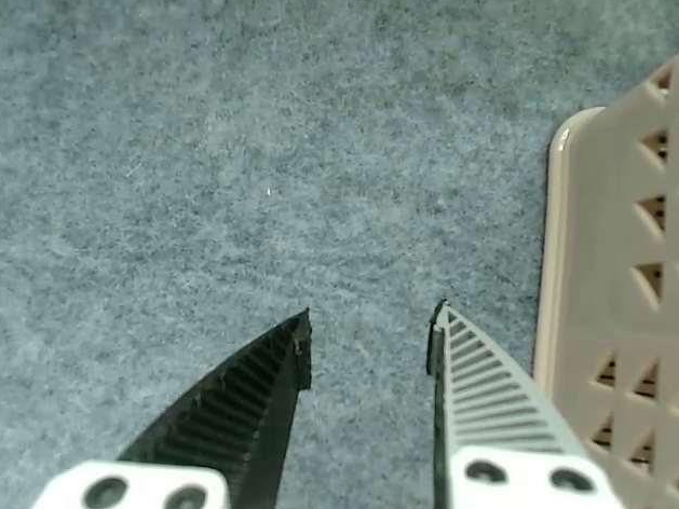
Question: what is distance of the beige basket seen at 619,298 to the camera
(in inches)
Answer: 4.7

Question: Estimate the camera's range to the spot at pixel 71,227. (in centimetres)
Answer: 15.3

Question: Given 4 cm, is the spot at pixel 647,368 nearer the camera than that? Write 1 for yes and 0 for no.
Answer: 0

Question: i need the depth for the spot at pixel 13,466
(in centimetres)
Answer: 14.5

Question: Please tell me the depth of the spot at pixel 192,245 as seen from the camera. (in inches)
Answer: 6.0

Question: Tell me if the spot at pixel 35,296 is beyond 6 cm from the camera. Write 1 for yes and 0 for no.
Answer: 1

